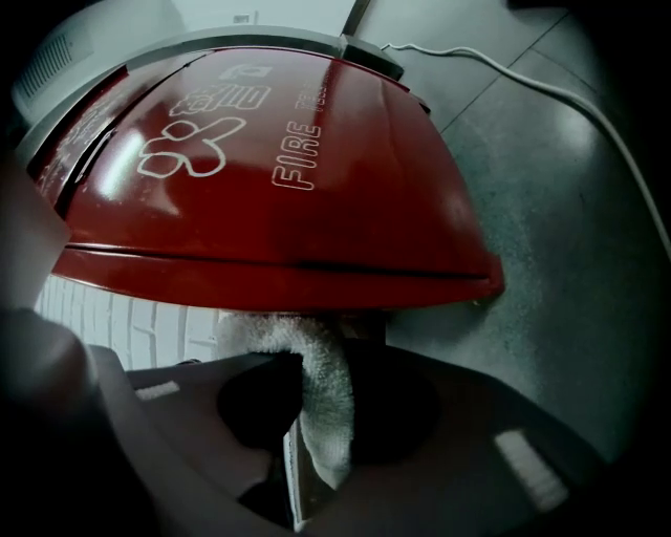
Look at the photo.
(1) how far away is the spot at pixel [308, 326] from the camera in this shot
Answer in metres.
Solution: The spot at pixel [308, 326] sits about 0.087 m away.
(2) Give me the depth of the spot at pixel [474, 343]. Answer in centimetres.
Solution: Roughly 15.4 cm from the viewpoint.
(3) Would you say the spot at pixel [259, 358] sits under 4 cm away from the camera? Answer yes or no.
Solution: No
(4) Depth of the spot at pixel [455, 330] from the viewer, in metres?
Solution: It's about 0.178 m away.
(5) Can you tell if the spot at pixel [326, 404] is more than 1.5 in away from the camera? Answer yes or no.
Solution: Yes
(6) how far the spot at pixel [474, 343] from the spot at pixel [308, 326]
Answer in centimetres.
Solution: Estimated: 21.9 cm.
